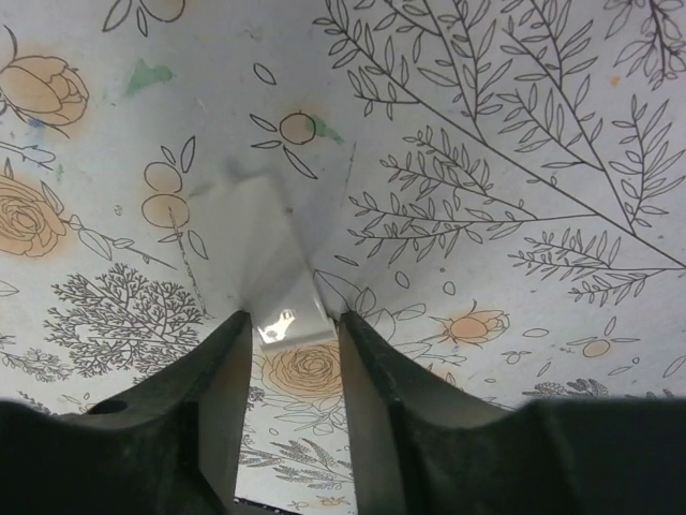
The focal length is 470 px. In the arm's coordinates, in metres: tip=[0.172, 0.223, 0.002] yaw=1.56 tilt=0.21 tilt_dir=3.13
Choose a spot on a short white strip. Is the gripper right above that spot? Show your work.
Short white strip: pixel (268, 247)
Going straight down, the gripper lands at: (294, 317)
Gap right in the image ~ -0.007 m
Gap up in the image ~ 0.029 m
Image right, in the arm's axes = (cos(yaw), sin(yaw)) = (cos(1.56), sin(1.56)) = (0.011, 1.000)
Image up, in the arm's axes = (-sin(yaw), cos(yaw)) = (-1.000, 0.011)
Move = gap right * image right + gap up * image up = -0.007 * (0.011, 1.000) + 0.029 * (-1.000, 0.011) = (-0.029, -0.007) m
New position = tip + move = (0.172, 0.223) + (-0.029, -0.007) = (0.143, 0.216) m
Length of the move = sqrt((-0.029)**2 + (-0.007)**2) = 0.030 m
Lined up (within 0.02 m)? 0.030 >= 0.02, so no
